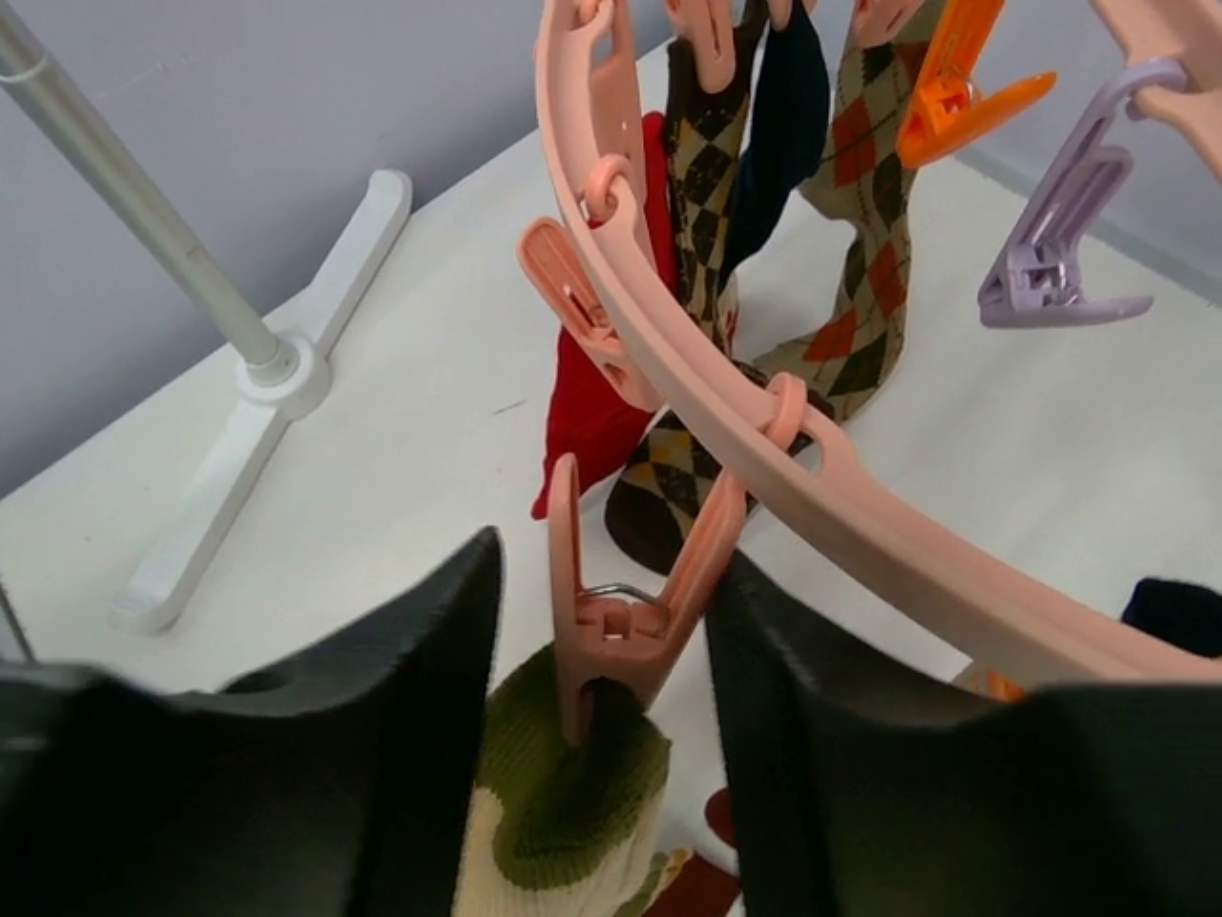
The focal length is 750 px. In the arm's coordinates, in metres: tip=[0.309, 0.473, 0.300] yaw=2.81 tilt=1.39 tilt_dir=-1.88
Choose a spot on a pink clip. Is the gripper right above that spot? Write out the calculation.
Pink clip: pixel (631, 639)
Spot straight below the gripper: (670, 754)
Error right in the image ≈ 0.007 m, after correcting for the viewing angle (in raw pixels, the point is left of the landing spot)
Error up in the image ≈ -0.021 m, after correcting for the viewing angle (in raw pixels, the point is above the landing spot)
Image right, in the arm's axes = (cos(yaw), sin(yaw)) = (cos(2.81), sin(2.81)) = (-0.946, 0.326)
Image up, in the arm's axes = (-sin(yaw), cos(yaw)) = (-0.326, -0.946)
Move = error right * image right + error up * image up = 0.007 * (-0.946, 0.326) + (-0.021) * (-0.326, -0.946) = (0.000, 0.022) m
New position = tip + move = (0.309, 0.473) + (0.000, 0.022) = (0.309, 0.495) m
Length of the move = sqrt(0.000^2 + 0.022^2) = 0.022 m
Lined up (within 0.02 m)? 0.022 >= 0.02, so no
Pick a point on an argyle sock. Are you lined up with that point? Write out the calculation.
Argyle sock: pixel (863, 363)
Spot straight below the gripper: (670, 754)
Error right in the image ≈ 0.119 m
Error up in the image ≈ 0.199 m
Image right, in the arm's axes = (cos(yaw), sin(yaw)) = (cos(2.81), sin(2.81)) = (-0.946, 0.326)
Image up, in the arm's axes = (-sin(yaw), cos(yaw)) = (-0.326, -0.946)
Move = error right * image right + error up * image up = 0.119 * (-0.946, 0.326) + 0.199 * (-0.326, -0.946) = (-0.177, -0.149) m
New position = tip + move = (0.309, 0.473) + (-0.177, -0.149) = (0.132, 0.324) m
Length of the move = sqrt((-0.177)^2 + (-0.149)^2) = 0.231 m
Lined up (within 0.02 m)? 0.231 >= 0.02, so no
